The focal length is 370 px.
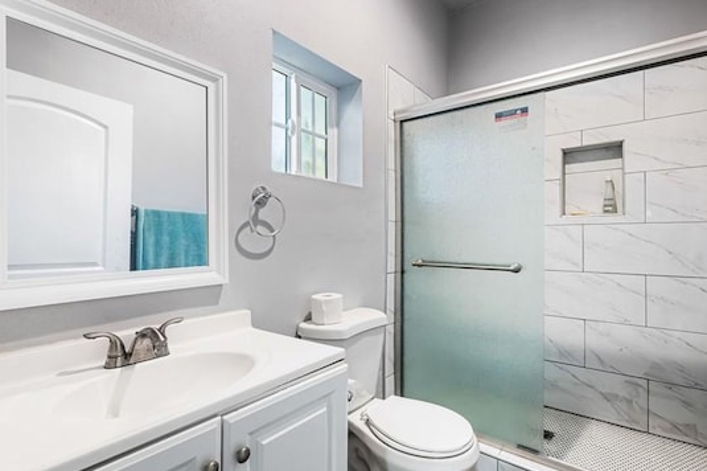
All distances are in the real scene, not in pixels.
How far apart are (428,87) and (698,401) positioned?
92.2 inches

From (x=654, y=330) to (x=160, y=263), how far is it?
2443 mm

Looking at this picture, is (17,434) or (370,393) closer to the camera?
(17,434)

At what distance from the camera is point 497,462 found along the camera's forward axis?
1.66 m

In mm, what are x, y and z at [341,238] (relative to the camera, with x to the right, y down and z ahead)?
(-56, 19, 1781)

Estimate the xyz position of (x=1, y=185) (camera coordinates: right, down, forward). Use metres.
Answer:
(-0.79, -0.11, 0.85)

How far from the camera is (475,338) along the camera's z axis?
1.86 m

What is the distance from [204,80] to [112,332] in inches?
32.6

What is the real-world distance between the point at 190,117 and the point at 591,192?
2231 millimetres

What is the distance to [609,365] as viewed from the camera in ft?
6.99

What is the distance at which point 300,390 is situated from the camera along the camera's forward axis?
0.93 meters

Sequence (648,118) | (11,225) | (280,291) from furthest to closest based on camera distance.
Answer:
(648,118) > (280,291) > (11,225)

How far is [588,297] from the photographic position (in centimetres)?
221

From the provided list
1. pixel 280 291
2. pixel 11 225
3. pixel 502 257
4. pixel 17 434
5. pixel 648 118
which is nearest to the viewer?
pixel 17 434

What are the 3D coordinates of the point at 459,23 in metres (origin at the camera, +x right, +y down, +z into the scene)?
(0.77, -1.55, 2.77)

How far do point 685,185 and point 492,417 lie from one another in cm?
157

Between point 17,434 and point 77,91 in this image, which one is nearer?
point 17,434

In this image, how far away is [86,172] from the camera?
100 cm

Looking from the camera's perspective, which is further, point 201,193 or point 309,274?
point 309,274

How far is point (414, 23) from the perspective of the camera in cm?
236

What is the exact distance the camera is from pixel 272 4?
4.87ft

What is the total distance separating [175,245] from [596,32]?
2.62 metres

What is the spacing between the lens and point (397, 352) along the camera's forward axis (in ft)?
6.99
